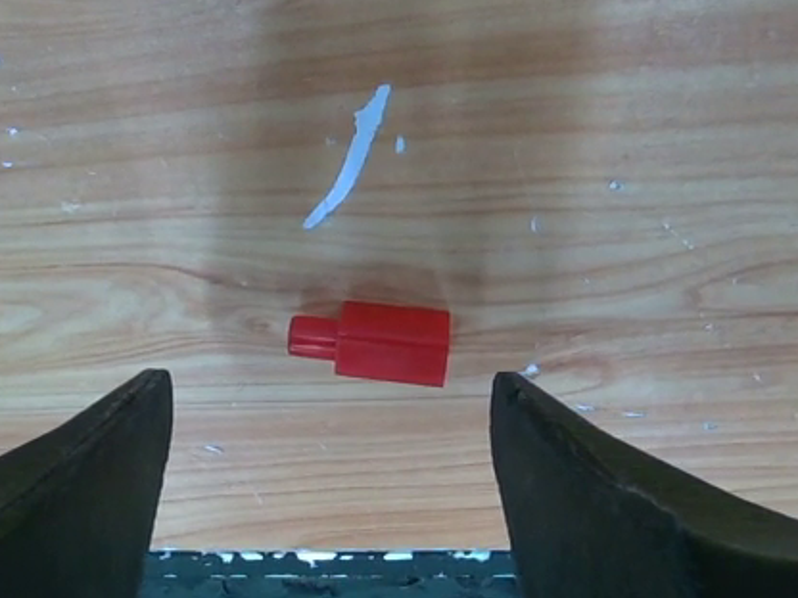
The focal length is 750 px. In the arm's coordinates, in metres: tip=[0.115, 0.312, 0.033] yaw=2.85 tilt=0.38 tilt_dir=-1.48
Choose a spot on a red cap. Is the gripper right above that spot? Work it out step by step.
Red cap: at (376, 342)
Spot straight below the gripper: (317, 343)
Offset right in the image ≈ 0.013 m
Offset up in the image ≈ 0.005 m
Image right, in the arm's axes = (cos(yaw), sin(yaw)) = (cos(2.85), sin(2.85)) = (-0.958, 0.287)
Image up, in the arm's axes = (-sin(yaw), cos(yaw)) = (-0.287, -0.958)
Move = offset right · image right + offset up · image up = 0.013 · (-0.958, 0.287) + 0.005 · (-0.287, -0.958) = (-0.014, -0.001) m
New position = tip + move = (0.115, 0.312) + (-0.014, -0.001) = (0.101, 0.311) m
Length of the move = √((-0.014)² + (-0.001)²) = 0.014 m
Lined up (within 0.02 m)? 0.014 < 0.02, so yes
